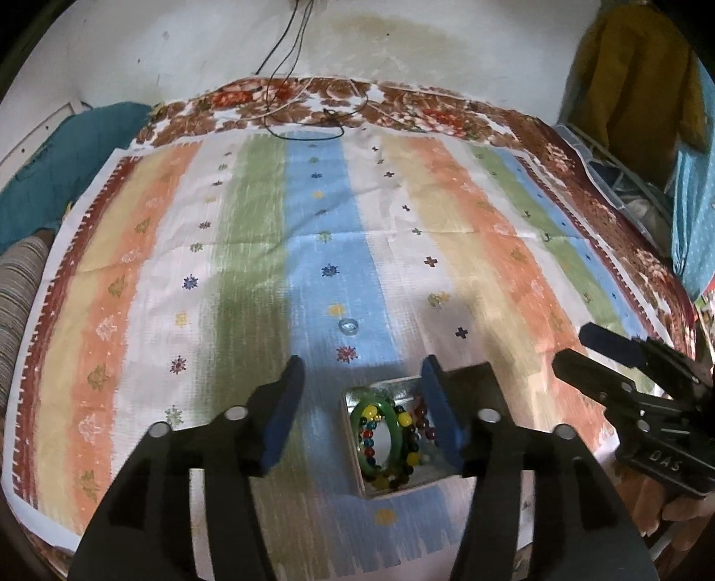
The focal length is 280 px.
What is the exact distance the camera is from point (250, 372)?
0.26 m

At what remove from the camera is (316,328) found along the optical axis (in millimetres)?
301

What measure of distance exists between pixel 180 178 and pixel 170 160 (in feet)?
0.39

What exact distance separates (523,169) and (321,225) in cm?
71.4

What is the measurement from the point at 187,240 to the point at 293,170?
241mm

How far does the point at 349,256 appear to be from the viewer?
369 millimetres

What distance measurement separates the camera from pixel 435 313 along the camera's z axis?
33.4 cm

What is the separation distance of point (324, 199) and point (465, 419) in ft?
1.39

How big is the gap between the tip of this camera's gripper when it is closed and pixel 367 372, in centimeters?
15.8

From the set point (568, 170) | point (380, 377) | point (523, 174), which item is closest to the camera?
point (380, 377)

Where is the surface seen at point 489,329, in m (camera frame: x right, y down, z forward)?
(0.166, 0.045, 0.331)

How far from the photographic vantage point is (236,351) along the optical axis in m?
0.27

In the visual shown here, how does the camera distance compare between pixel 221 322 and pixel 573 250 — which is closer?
pixel 221 322

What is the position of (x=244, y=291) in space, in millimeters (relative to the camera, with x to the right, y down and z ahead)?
(-144, -5, 313)

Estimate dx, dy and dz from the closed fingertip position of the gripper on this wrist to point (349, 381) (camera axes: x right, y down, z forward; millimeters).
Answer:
(-13, 53, 141)

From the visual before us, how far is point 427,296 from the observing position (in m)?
0.35

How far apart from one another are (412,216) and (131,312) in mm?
445

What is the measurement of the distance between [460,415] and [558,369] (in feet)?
0.30

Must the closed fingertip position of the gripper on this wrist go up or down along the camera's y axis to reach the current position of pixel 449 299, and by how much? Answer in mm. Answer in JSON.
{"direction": "up", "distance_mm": 29}

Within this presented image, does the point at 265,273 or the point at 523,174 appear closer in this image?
the point at 265,273

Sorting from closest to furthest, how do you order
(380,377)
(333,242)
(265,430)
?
(265,430) < (380,377) < (333,242)

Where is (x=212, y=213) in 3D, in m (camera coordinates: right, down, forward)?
(-0.243, -0.132, 0.384)

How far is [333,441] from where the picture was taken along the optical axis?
230mm

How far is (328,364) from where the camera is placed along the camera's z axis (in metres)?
0.28

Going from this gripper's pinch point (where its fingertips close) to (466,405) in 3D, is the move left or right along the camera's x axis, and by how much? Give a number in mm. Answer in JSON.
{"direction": "right", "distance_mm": 34}

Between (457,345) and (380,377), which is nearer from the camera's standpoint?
(380,377)

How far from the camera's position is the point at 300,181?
46.0 cm
